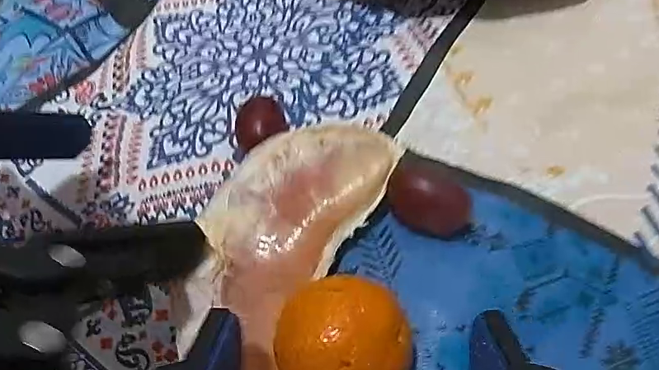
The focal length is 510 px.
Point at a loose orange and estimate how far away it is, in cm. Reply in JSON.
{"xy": [343, 346], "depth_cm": 11.7}
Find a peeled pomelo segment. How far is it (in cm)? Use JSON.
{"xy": [298, 222], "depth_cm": 15.4}
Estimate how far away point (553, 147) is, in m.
0.177
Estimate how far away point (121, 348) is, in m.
0.148
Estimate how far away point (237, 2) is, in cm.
25.4
